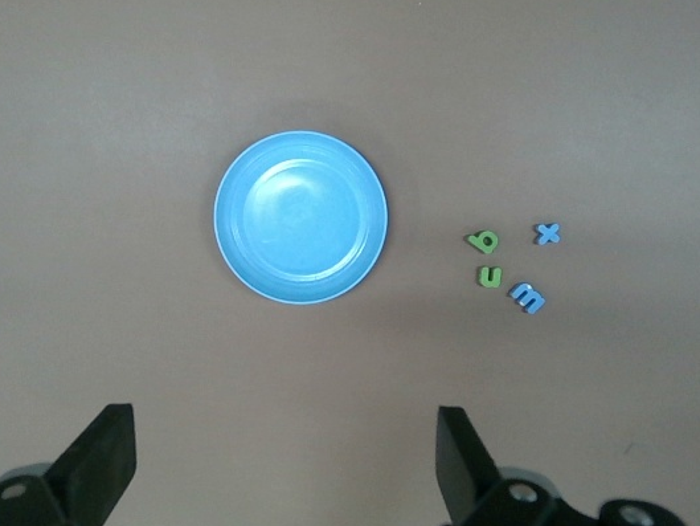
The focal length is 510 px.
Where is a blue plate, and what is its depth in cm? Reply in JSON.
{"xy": [301, 210], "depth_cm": 60.9}
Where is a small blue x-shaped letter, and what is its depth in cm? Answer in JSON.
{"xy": [547, 232], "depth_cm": 60.2}
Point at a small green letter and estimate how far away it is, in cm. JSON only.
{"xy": [486, 241], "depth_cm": 61.1}
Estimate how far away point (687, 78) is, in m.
0.583
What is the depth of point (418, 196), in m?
0.608
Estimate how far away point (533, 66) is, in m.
0.586
